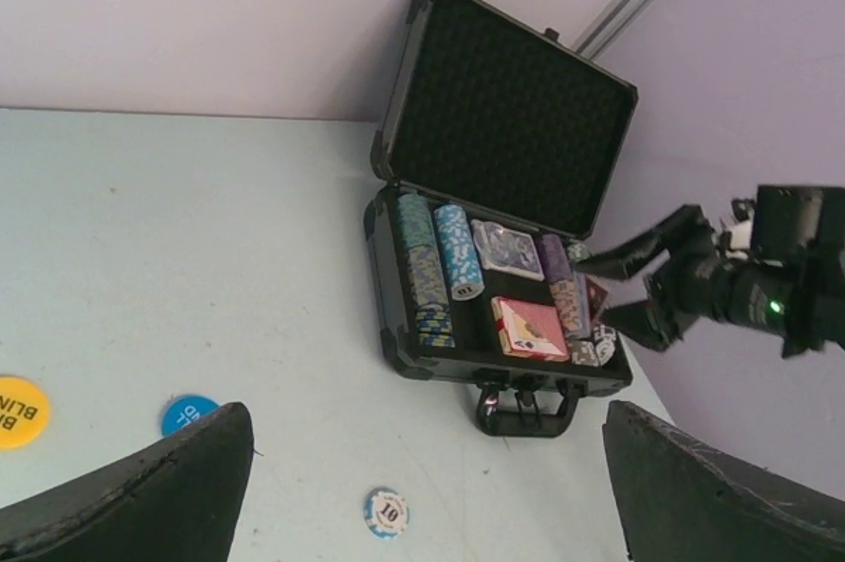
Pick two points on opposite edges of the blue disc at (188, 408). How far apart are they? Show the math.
True size ≈ 3.9 cm
Edge pixels: (161, 423), (209, 398)
Size in the image = √((209 − 161)² + (423 − 398)²) = 54 px
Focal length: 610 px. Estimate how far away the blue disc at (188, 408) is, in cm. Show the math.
Depth = focal length × true size / size in the image = 610 × 3.9 / 54 = 44.1 cm
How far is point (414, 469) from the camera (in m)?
0.57
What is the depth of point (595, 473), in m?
0.70
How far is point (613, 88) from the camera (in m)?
0.77
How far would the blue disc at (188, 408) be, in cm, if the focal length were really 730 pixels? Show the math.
Depth = focal length × true size / size in the image = 730 × 3.9 / 54 = 52.7 cm
